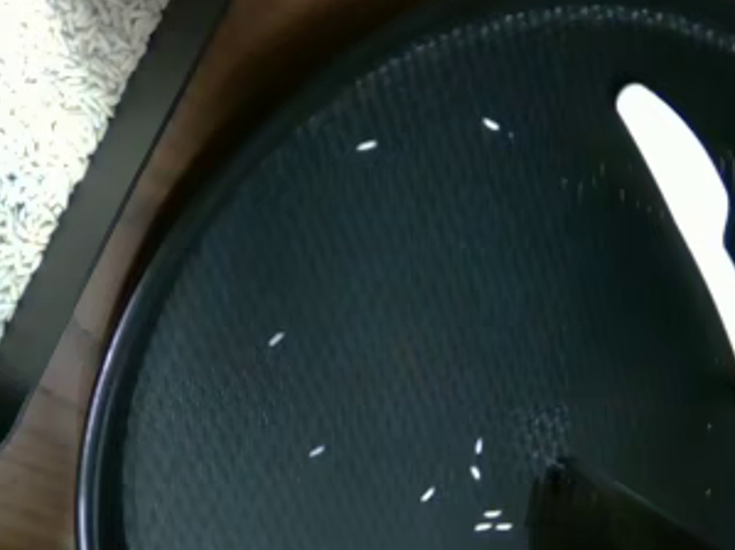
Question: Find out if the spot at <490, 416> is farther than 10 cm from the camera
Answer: yes

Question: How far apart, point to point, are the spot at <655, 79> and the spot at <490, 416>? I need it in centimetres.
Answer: 13.5 cm

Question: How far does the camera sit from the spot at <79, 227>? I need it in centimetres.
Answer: 22.9 cm

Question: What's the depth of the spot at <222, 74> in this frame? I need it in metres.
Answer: 0.237 m

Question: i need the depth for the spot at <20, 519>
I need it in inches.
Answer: 10.2 in

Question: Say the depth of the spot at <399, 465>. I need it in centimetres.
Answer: 30.4 cm

